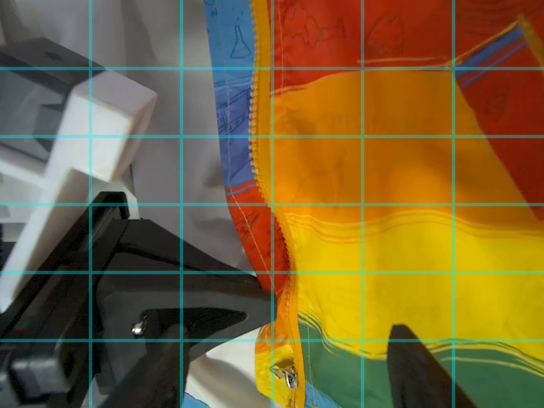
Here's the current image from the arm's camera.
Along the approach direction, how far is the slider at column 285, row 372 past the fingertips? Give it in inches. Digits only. 2.0
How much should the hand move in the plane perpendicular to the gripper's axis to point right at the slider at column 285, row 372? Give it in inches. 0.0 to the right; 3.8 down
